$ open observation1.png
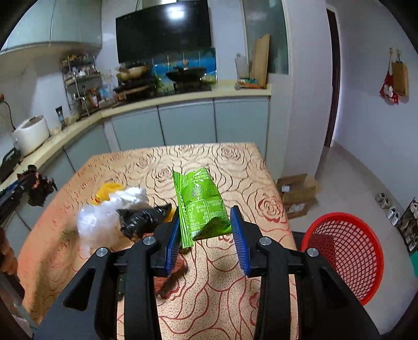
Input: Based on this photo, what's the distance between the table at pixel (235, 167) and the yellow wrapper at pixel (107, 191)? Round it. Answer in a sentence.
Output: My estimate is 0.29 m.
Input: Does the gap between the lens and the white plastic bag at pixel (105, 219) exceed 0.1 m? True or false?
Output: true
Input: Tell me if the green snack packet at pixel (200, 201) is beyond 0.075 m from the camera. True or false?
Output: true
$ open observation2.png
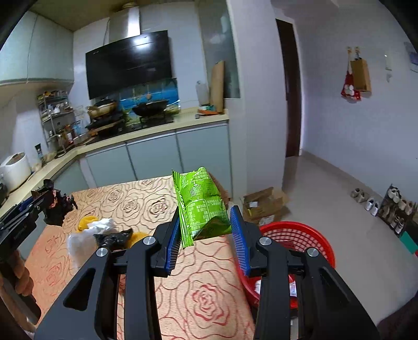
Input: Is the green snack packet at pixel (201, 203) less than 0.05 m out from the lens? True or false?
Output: false
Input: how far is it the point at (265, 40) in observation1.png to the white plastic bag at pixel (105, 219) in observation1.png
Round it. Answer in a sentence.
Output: That's roughly 1.22 m.
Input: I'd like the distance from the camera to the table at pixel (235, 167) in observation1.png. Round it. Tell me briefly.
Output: Close to 0.40 m.
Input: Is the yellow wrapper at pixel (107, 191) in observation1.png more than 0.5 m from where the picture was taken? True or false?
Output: false
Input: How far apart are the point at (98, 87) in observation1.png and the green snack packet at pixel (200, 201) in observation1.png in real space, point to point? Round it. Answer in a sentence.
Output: They're about 1.72 m apart.
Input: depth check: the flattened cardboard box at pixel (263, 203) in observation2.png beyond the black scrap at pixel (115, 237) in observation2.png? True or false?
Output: true
